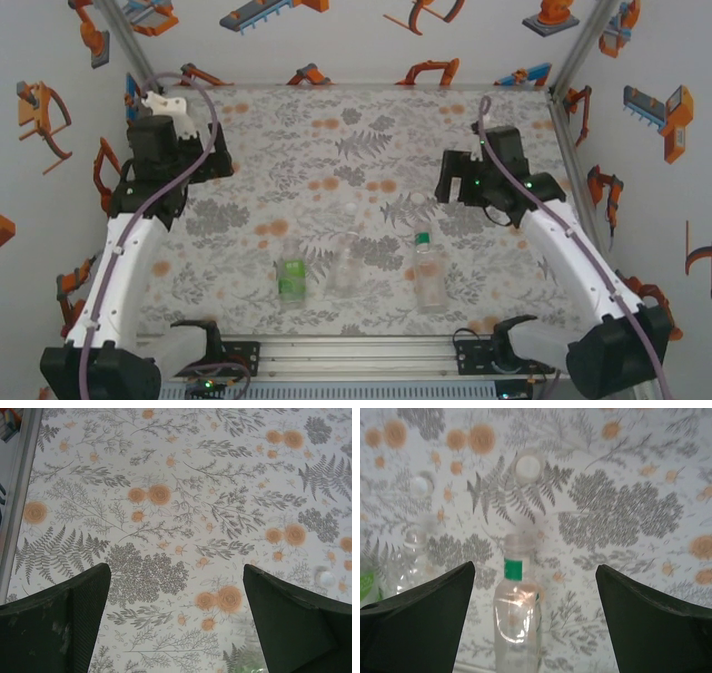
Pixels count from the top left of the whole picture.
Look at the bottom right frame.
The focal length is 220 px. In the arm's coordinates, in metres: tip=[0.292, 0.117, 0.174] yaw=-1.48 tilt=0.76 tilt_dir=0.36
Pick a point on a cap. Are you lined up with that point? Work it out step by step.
Cap: at (526, 468)
Where the gripper would land, going straight down: (564, 538)
Gap right in the image ~ -0.052 m
Gap up in the image ~ 0.096 m
Image right, in the arm's axes = (cos(yaw), sin(yaw)) = (cos(-1.48), sin(-1.48)) = (0.091, -0.996)
Image up, in the arm's axes = (-sin(yaw), cos(yaw)) = (0.996, 0.091)
Move = gap right * image right + gap up * image up = -0.052 * (0.091, -0.996) + 0.096 * (0.996, 0.091) = (0.091, 0.061) m
Target = tip + move = (0.292, 0.117) + (0.091, 0.061) = (0.383, 0.178) m
Distance to move = sqrt(0.091**2 + 0.061**2) = 0.110 m
Lined up (within 0.02 m)? 0.110 >= 0.02, so no
